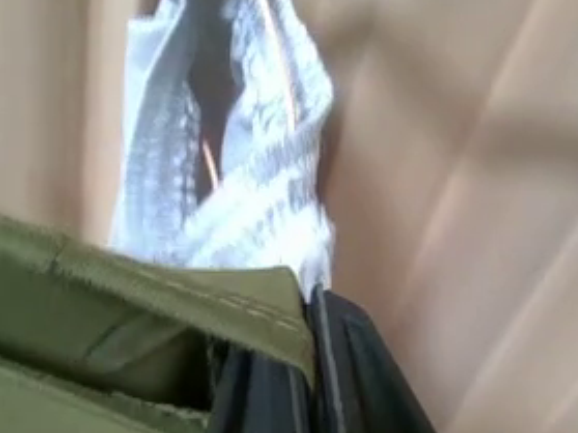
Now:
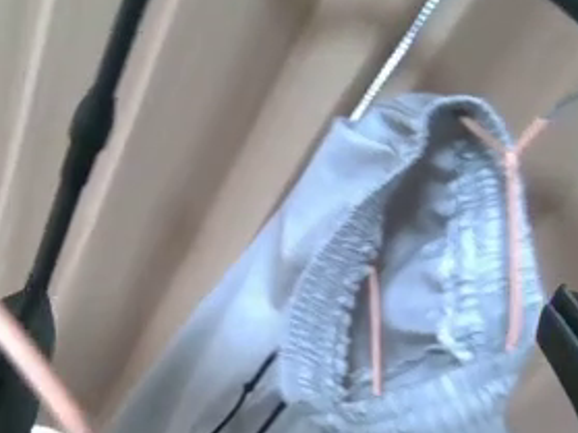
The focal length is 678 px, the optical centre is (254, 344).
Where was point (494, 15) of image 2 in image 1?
out of view
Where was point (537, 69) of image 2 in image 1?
out of view
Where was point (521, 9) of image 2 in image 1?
out of view
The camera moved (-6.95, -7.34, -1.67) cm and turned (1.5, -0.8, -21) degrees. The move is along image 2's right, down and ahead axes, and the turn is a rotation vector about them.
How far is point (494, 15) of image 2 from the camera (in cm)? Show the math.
In image 1: out of view, so can't triangulate
Depth ≈ 45.2 cm
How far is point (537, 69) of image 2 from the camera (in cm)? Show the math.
In image 1: out of view, so can't triangulate
Depth ≈ 45.5 cm
